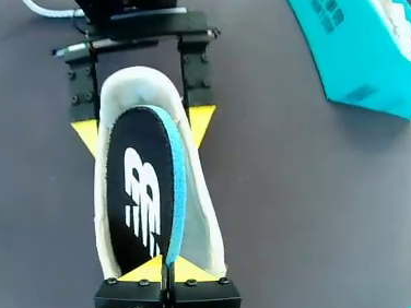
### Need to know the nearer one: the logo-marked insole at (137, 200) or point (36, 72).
Going with the logo-marked insole at (137, 200).

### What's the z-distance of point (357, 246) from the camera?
The depth is 253 millimeters.

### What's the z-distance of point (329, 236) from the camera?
It's about 245 millimeters away.

